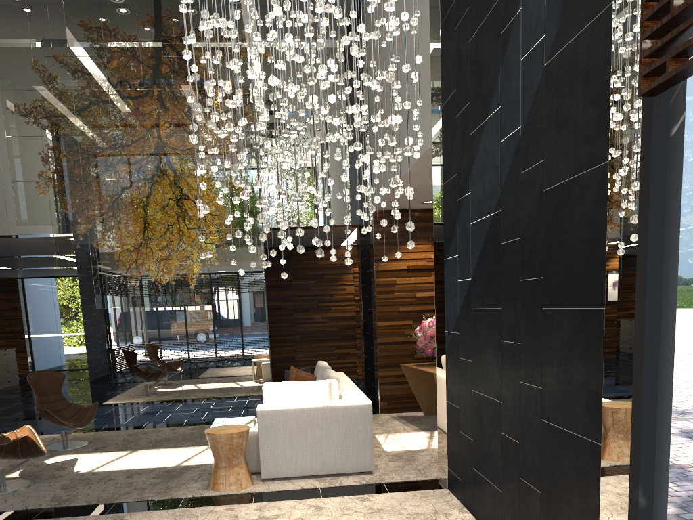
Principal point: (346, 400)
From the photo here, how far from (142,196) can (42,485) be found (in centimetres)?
433

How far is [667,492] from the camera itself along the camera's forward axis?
1.99 m

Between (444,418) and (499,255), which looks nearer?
(499,255)

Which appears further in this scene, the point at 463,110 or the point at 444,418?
the point at 444,418

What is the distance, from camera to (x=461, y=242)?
4.09m

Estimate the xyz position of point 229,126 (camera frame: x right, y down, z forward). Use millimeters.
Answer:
(-537, -1257, 2684)

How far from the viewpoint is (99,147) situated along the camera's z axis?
7782 mm

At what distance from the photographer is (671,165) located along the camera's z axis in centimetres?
187

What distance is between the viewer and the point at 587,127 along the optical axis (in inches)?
93.2

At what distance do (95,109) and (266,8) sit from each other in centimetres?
262

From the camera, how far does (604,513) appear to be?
2.42 meters

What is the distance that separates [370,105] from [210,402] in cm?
493

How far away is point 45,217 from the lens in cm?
784

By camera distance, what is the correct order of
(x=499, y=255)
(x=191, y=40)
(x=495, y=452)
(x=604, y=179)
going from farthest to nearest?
(x=495, y=452)
(x=499, y=255)
(x=191, y=40)
(x=604, y=179)

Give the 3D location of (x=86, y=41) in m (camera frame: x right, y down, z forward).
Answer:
(-3.37, -4.65, 7.58)

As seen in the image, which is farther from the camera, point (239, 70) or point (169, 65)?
point (169, 65)

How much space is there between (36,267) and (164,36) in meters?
8.41

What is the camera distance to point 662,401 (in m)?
1.99

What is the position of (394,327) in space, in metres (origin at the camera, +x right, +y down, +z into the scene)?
(0.67, -1.01, 8.11)

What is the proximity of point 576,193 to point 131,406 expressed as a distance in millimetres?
8105

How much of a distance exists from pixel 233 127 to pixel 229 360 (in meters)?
6.76

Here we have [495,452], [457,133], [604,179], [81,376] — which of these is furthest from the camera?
[81,376]

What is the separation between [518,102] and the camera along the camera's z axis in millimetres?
3022
